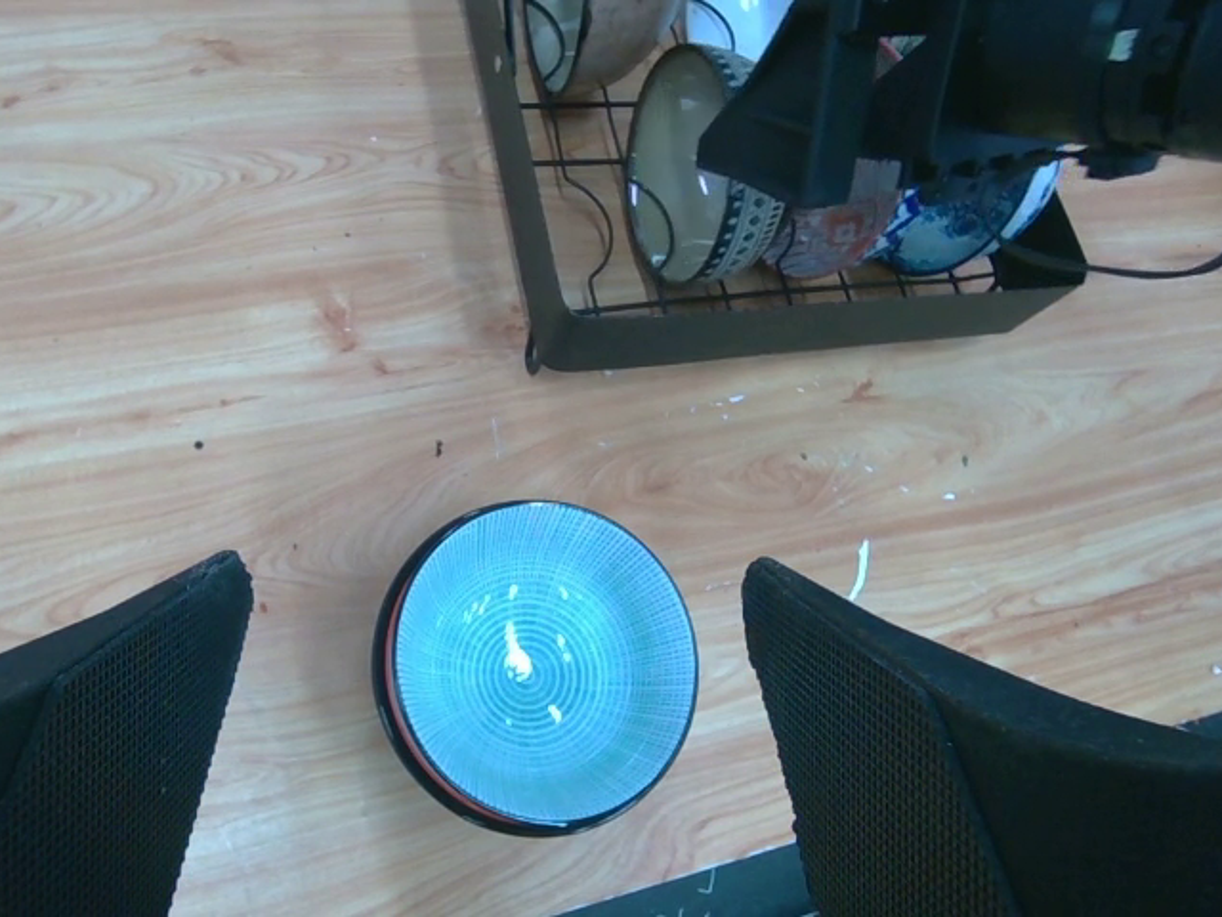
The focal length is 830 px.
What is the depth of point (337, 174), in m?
0.441
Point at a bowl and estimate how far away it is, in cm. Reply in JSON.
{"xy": [535, 644], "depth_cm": 31.8}
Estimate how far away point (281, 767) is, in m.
0.342
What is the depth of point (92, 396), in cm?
38.0
